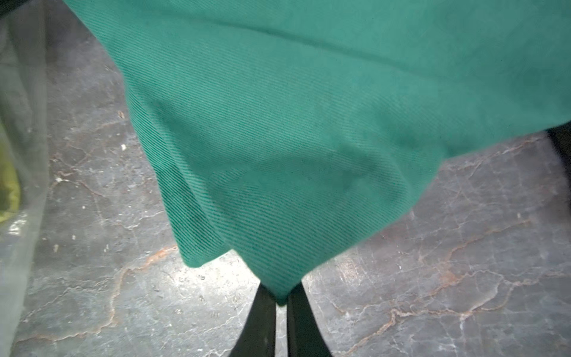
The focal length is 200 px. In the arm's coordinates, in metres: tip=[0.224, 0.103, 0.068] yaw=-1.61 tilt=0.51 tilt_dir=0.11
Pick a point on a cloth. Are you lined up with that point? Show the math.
Cloth: pixel (302, 109)
Where the gripper would land: (288, 246)
Gap right in the picture ≈ 0.010 m
Gap up in the picture ≈ 0.089 m
Picture right, in the arm's axes = (cos(yaw), sin(yaw)) = (cos(-1.61), sin(-1.61)) = (-0.039, -0.999)
Picture up, in the arm's axes = (-sin(yaw), cos(yaw)) = (0.999, -0.039)
Move = gap right * picture right + gap up * picture up = 0.010 * (-0.039, -0.999) + 0.089 * (0.999, -0.039) = (0.089, -0.013) m
Goal = tip + move = (0.224, 0.103) + (0.089, -0.013) = (0.313, 0.090) m
Distance to move = sqrt(0.089^2 + (-0.013)^2) = 0.090 m
Lined up (within 0.02 m)? 0.090 >= 0.02, so no
